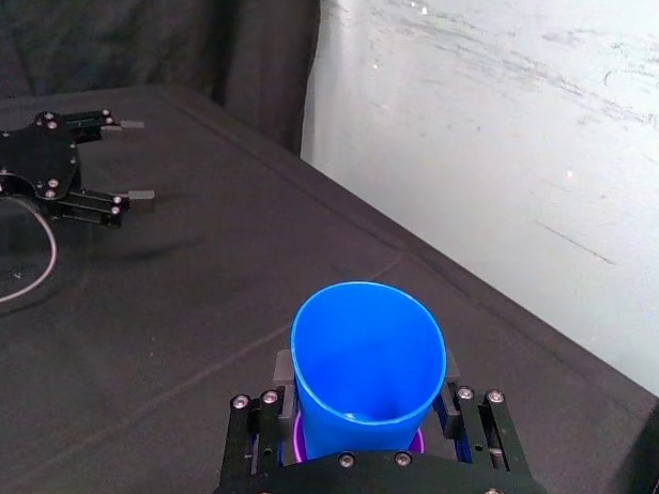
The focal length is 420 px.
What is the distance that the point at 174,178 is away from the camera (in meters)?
0.522

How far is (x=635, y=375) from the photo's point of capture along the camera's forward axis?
0.596 meters

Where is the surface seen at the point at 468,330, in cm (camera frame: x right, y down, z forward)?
(12.5, 7.6, 37.7)

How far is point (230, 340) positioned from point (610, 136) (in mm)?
525

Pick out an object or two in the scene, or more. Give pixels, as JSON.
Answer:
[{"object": "blue cup", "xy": [367, 366]}]

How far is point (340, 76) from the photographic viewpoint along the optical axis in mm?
872

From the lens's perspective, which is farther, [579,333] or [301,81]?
[301,81]

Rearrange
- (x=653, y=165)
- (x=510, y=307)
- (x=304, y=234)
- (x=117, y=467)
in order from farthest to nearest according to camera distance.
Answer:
(x=653, y=165)
(x=304, y=234)
(x=510, y=307)
(x=117, y=467)

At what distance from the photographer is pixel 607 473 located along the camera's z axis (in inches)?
11.21

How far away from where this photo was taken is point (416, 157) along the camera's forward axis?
0.787 meters

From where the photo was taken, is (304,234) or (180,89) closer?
(304,234)

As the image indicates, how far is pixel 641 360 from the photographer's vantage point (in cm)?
58.4

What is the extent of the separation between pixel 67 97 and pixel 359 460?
753 mm

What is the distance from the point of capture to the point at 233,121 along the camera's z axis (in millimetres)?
680

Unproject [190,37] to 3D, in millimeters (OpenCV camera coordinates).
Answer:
(-242, -366, 743)

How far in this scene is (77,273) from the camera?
37.6 centimetres

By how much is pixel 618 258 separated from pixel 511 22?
0.358 metres

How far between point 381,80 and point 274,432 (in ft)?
2.495
